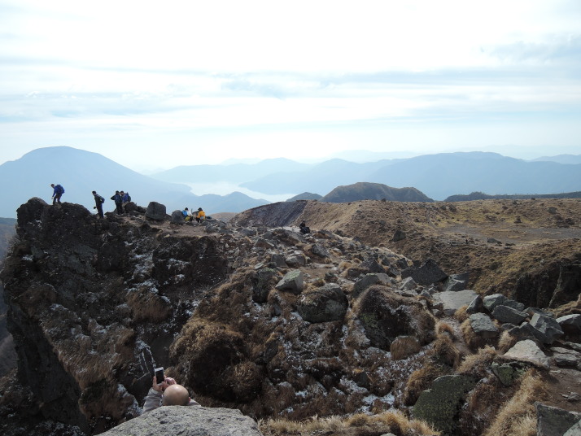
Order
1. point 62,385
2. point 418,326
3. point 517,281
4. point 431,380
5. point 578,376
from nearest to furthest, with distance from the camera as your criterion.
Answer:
point 578,376
point 431,380
point 418,326
point 62,385
point 517,281

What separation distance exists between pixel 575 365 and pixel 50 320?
2624 cm

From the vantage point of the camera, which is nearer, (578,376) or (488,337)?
(578,376)

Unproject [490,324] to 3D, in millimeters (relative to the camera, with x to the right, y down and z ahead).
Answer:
(7886, 4192, 13156)

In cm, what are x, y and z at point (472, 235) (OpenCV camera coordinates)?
(2749, 264, 5038)

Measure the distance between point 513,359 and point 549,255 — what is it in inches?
1122

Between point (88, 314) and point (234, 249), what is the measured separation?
10334mm

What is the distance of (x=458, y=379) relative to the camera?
11.0 m

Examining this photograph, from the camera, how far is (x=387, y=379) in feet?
42.6

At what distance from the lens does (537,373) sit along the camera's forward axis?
32.2ft

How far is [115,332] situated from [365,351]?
14.9 m

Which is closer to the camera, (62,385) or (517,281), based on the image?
(62,385)

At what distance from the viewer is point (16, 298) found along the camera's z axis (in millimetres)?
21781

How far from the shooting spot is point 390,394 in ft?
40.7

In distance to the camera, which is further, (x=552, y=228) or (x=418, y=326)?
(x=552, y=228)

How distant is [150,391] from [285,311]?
412 inches

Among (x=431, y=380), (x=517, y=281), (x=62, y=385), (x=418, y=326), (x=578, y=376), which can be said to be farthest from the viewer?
(x=517, y=281)

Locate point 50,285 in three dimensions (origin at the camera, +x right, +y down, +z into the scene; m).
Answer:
(-16.10, 4.56, 22.39)

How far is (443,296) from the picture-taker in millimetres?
17469

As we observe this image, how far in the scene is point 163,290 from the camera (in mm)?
21969

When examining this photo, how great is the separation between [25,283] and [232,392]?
17.8m

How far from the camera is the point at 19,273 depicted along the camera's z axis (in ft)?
74.3

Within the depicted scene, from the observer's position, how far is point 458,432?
376 inches
